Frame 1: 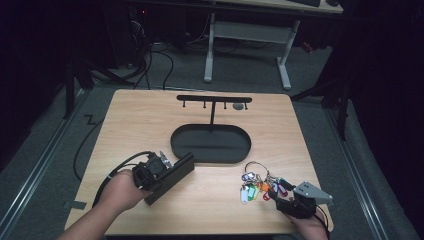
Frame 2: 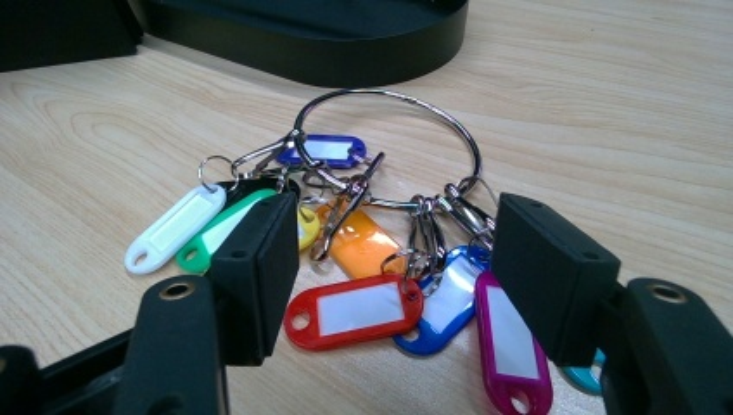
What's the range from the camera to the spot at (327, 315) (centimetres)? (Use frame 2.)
Around 12.6 centimeters.

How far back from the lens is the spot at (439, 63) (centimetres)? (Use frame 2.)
Around 23.8 centimeters.

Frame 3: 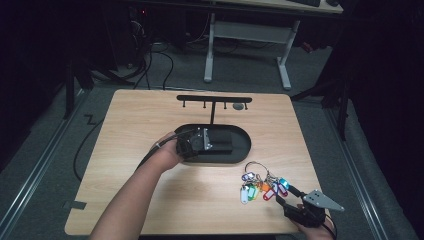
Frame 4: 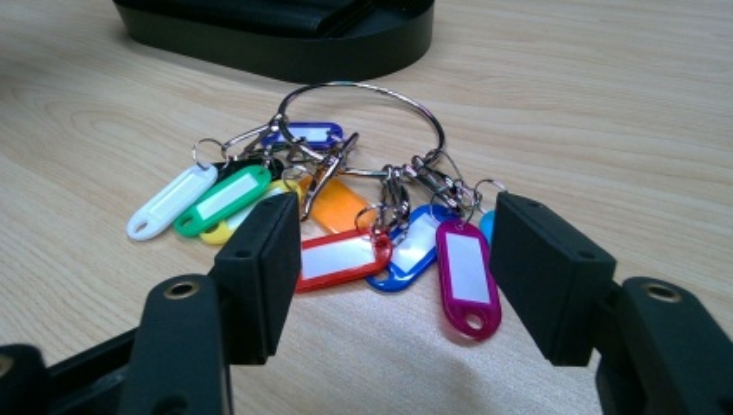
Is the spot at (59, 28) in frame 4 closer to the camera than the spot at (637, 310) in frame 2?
No.

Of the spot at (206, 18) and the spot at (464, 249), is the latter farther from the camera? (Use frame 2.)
No.

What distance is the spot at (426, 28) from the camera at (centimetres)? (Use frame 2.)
Around 21.2 centimeters.

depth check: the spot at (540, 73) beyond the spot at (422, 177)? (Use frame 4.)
Yes.

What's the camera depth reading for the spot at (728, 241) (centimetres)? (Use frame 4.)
Around 15.0 centimeters.

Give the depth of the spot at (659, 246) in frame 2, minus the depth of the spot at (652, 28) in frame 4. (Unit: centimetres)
-14.8 centimeters.

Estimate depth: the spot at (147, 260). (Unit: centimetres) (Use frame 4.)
Around 15.4 centimeters.

